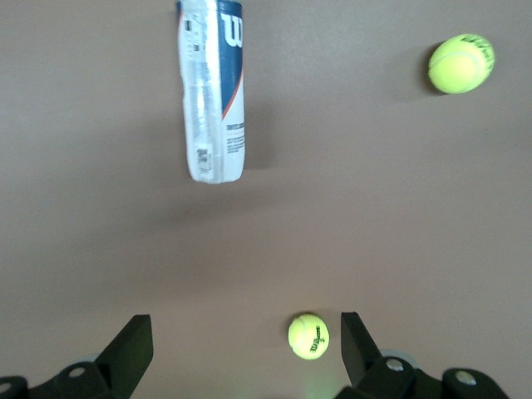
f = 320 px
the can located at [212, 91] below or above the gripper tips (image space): Above.
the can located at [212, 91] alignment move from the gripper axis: 5 centimeters to the left, 15 centimeters up.
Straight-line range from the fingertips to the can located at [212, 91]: 25 centimeters.
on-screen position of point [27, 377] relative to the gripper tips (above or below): Below.
